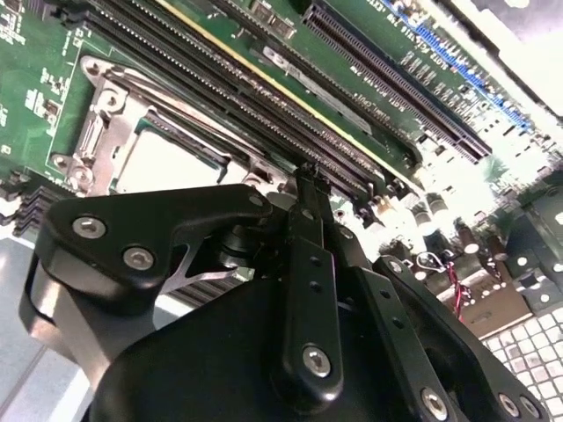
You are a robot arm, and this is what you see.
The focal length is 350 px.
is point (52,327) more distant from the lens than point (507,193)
no

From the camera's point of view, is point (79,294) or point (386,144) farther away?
point (386,144)

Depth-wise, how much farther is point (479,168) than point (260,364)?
roughly 8.5 cm

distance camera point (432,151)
roughly 14.7 cm

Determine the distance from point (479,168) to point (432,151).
roughly 2.4 cm

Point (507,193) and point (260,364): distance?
roughly 14.5 cm

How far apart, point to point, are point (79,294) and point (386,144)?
roughly 10.9 cm

